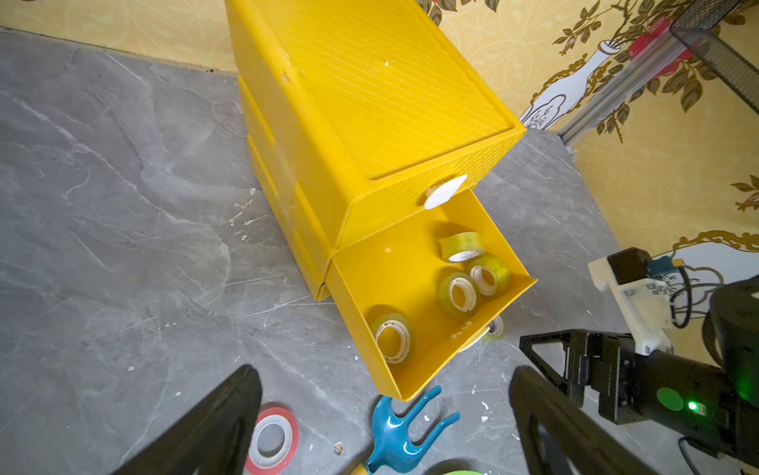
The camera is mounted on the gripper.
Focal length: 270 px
the yellow-green tape roll at (462, 246) lateral side	right
jaw tip to the drawer at (383, 274) distance (millimetres)	201
